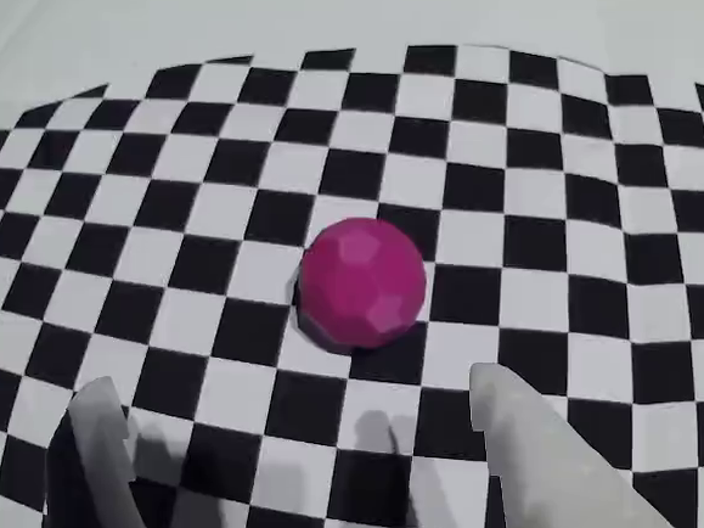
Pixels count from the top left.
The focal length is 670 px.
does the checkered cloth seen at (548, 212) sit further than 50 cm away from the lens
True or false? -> False
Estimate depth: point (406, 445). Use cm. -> Approximately 16.9 cm
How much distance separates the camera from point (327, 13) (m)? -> Approximately 0.268 m
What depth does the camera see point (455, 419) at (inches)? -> Approximately 6.8 in
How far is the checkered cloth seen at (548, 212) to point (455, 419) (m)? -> Approximately 0.076 m
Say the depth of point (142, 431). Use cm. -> Approximately 17.3 cm
